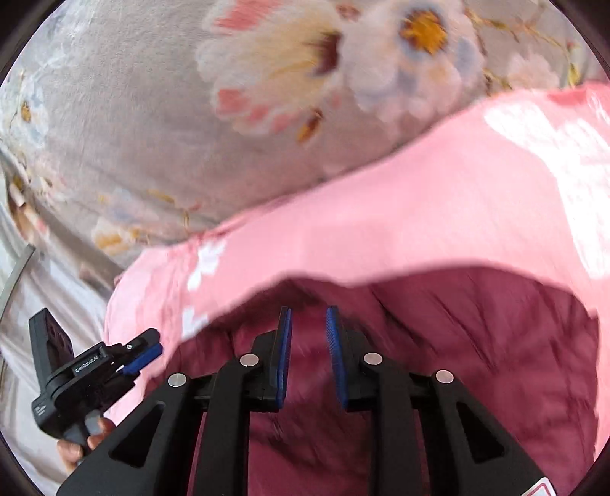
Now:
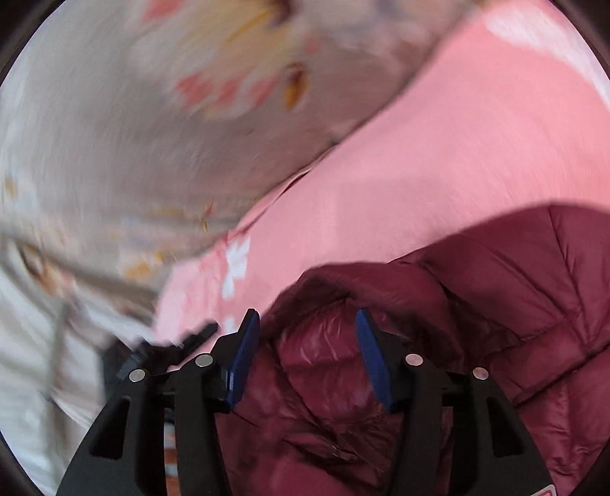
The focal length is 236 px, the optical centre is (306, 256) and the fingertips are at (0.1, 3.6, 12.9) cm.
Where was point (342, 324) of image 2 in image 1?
[301, 325]
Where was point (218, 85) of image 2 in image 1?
[251, 106]
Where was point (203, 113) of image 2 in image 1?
[229, 123]
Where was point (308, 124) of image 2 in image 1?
[309, 159]
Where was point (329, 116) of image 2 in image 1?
[327, 158]
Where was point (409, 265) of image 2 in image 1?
[362, 288]
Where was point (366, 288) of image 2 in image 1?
[329, 297]
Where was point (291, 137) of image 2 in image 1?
[291, 166]
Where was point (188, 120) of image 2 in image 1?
[215, 124]
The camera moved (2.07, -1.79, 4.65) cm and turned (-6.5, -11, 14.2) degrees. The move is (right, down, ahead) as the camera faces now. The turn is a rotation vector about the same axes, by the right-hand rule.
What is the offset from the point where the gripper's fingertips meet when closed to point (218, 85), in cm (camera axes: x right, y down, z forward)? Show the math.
Match in image 1: (251, 106)
Lens distortion: too large to triangulate
Depth ≈ 17.3 cm
Right of the camera ≈ -8.6 cm
Down from the camera ≈ -16.5 cm
From the fingertips = (right, down, depth) − fingertips = (-8.6, -16.5, 17.3) − (0.1, 3.6, 12.9) = (-8.7, -20.1, 4.4) cm
Between the fingers? no
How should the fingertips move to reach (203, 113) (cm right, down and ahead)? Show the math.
Match in image 1: (229, 123)
Lens distortion: too large to triangulate
Depth ≈ 19.7 cm
Right of the camera ≈ -10.9 cm
Down from the camera ≈ -15.0 cm
From the fingertips = (right, down, depth) − fingertips = (-10.9, -15.0, 19.7) − (0.1, 3.6, 12.9) = (-11.0, -18.6, 6.8) cm
Between the fingers? no
